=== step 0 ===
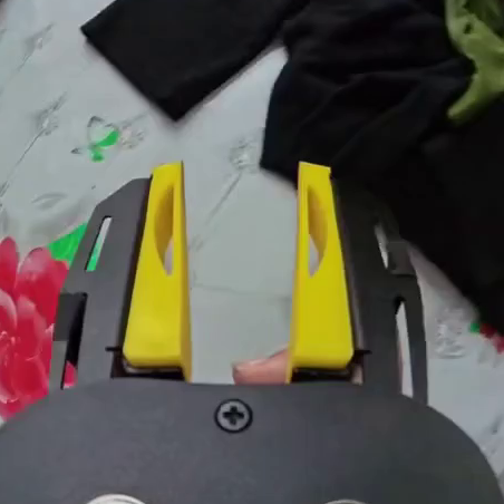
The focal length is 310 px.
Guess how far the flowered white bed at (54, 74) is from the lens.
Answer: 30.6 cm
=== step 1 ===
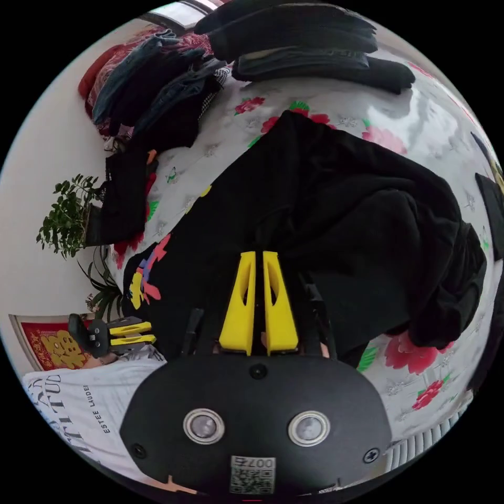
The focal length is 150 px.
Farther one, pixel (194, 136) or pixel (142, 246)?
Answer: pixel (142, 246)
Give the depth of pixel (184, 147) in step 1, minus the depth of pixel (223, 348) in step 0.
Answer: 12.0 cm
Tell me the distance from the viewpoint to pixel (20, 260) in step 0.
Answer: 29.0 cm
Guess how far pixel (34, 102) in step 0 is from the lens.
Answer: 30.6 cm
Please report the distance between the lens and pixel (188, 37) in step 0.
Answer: 28.5 cm
